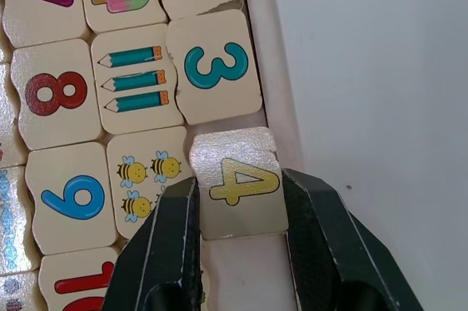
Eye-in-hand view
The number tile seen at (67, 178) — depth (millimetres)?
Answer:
108 millimetres.
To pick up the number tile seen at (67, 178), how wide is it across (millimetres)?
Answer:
26 millimetres.
